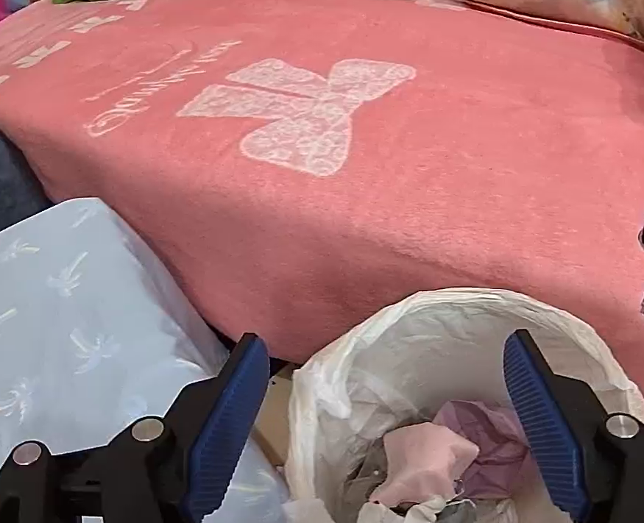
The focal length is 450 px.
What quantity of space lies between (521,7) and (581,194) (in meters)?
0.577

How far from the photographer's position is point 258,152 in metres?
0.416

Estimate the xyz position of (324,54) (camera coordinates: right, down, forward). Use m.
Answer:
(-0.003, -0.288, 0.588)

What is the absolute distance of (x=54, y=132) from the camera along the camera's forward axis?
0.499m

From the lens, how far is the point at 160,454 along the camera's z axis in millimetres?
80

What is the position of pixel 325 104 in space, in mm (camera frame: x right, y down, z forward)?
(1, -175, 489)

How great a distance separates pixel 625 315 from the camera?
0.302 metres

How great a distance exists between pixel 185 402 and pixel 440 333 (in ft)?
0.964

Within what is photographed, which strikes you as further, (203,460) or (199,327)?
(199,327)

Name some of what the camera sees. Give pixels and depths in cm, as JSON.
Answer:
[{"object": "bin", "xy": [371, 329], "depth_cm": 31.6}, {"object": "pink bow-print blanket", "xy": [378, 153], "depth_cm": 42.5}]

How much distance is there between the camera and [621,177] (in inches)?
15.49

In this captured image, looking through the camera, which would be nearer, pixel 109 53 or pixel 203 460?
pixel 203 460

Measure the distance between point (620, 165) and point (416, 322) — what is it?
29.7 cm

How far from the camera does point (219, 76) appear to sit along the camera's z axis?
0.542 m

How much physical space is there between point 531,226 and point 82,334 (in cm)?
38.6

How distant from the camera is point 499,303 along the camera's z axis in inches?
13.05

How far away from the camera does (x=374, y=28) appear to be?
65.8cm

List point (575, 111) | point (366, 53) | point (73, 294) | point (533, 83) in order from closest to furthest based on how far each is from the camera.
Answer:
point (73, 294) < point (575, 111) < point (533, 83) < point (366, 53)
